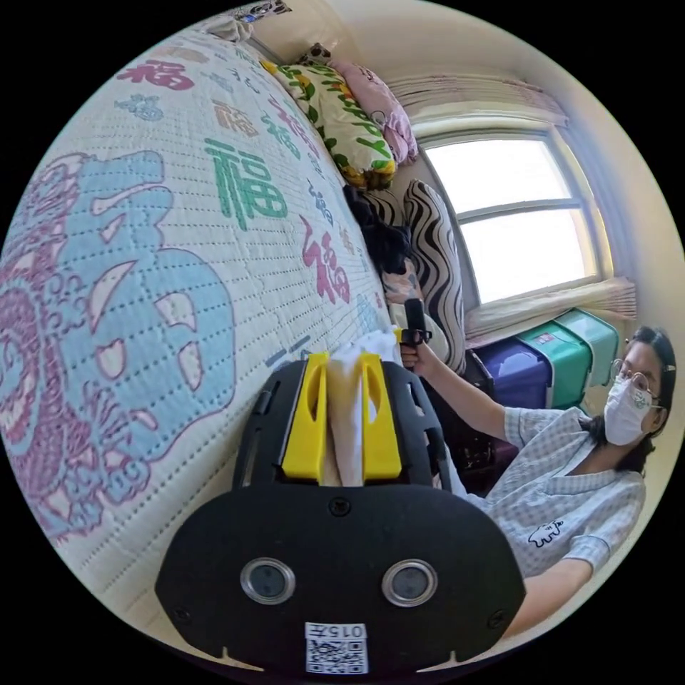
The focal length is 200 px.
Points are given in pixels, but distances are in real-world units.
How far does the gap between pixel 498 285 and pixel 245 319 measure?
1.774 metres

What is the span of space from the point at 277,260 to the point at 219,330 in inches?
3.71

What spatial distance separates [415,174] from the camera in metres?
0.983

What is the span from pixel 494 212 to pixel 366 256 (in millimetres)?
1459

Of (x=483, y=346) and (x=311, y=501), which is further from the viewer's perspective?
(x=483, y=346)

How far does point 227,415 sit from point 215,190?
0.165 meters

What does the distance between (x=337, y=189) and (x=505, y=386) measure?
110.1 cm

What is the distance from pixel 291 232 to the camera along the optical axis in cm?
19.5

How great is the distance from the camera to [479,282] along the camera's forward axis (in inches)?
51.31

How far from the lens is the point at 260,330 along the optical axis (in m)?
0.134

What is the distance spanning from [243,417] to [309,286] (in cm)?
15.0

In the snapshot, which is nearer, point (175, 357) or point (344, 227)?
point (175, 357)

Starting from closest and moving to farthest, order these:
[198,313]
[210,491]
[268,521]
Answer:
[268,521]
[210,491]
[198,313]

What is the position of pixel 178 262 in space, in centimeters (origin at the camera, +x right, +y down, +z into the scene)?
(-9.3, -4.8, 8.1)

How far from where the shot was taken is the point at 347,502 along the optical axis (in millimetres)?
47

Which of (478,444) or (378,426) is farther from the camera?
(478,444)

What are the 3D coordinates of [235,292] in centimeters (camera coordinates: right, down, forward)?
(-7.3, -3.7, 11.8)

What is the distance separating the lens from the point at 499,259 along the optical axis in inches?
47.62

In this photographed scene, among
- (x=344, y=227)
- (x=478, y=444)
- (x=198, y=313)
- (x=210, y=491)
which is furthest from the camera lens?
(x=478, y=444)

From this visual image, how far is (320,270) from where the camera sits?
9.41 inches

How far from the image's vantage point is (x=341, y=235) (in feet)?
1.211

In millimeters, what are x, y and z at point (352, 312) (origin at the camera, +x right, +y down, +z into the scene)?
(11, -58, 313)

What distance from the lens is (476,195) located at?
3.598ft
